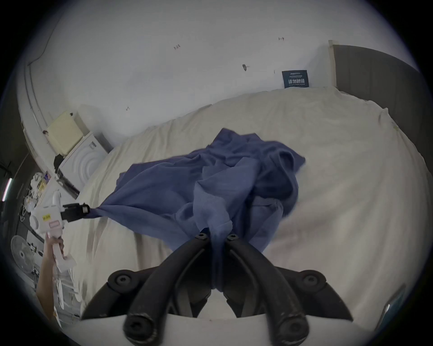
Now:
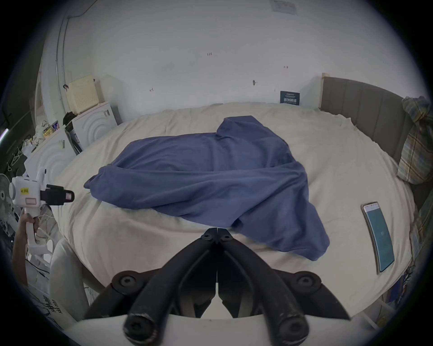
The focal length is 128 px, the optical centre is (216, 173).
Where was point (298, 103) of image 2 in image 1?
[307, 84]
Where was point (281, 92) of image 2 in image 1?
[283, 72]
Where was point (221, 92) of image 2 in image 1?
[206, 90]
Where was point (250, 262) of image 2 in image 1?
on the gripper
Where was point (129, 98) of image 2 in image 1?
[109, 122]
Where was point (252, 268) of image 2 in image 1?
on the gripper
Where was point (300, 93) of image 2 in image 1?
[307, 70]
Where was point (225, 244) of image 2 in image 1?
on the gripper
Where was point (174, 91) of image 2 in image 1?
[151, 103]
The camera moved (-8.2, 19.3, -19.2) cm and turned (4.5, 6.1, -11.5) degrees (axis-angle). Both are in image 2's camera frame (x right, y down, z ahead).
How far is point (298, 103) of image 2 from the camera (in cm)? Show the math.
Same point in image 1: (307, 84)
Lens distortion: too large to triangulate
Depth by eye ≈ 84.8 cm
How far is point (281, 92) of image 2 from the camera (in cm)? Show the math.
Same point in image 1: (283, 72)
Lens distortion: too large to triangulate
Depth by eye ≈ 83.2 cm
